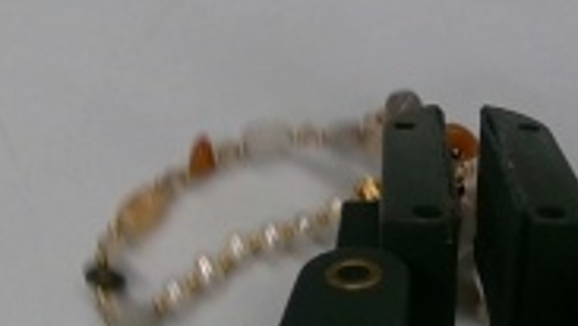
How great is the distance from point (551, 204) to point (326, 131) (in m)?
0.08

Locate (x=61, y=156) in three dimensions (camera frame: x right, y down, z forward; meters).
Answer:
(-0.047, -0.002, 0.155)

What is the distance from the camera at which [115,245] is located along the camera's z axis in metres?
0.14

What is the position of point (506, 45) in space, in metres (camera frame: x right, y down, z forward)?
(0.050, -0.027, 0.151)

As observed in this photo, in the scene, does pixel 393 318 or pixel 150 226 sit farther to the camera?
pixel 150 226

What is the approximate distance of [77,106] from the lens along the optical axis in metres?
0.16

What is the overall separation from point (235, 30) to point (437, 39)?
48 mm

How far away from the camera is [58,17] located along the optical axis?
17.5 cm

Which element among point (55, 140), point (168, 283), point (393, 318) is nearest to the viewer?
point (393, 318)

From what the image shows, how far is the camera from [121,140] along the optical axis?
15.5 centimetres

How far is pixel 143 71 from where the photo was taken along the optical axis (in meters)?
0.16

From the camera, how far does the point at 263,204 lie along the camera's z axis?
0.14 metres

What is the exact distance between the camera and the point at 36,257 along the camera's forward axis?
0.475 feet

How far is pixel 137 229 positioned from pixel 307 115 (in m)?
0.04

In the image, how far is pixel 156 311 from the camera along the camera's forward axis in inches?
5.32

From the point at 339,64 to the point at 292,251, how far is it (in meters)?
0.04

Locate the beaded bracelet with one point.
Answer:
[210,223]

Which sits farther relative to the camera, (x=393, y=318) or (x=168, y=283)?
(x=168, y=283)
